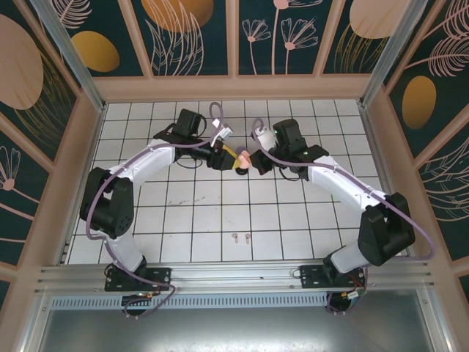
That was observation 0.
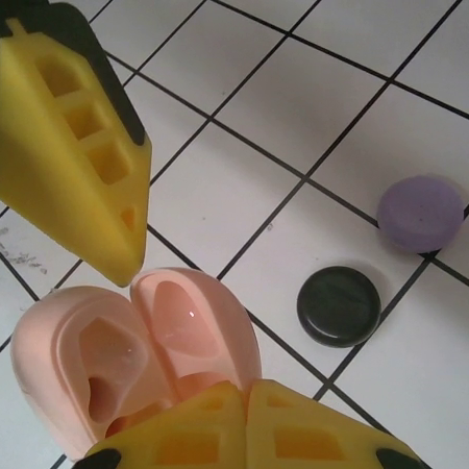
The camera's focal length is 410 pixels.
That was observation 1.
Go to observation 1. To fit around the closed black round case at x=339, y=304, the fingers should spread 0.05 m.
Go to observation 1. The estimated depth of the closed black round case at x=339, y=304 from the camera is 0.24 m.
